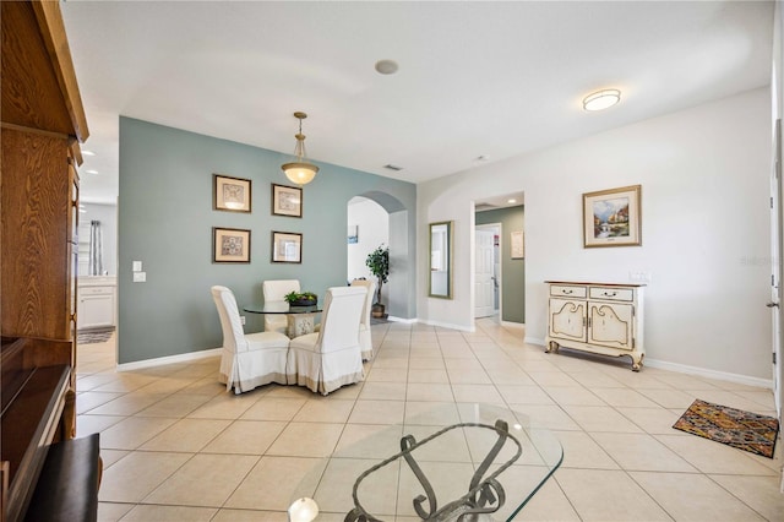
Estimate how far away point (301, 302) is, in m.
3.486
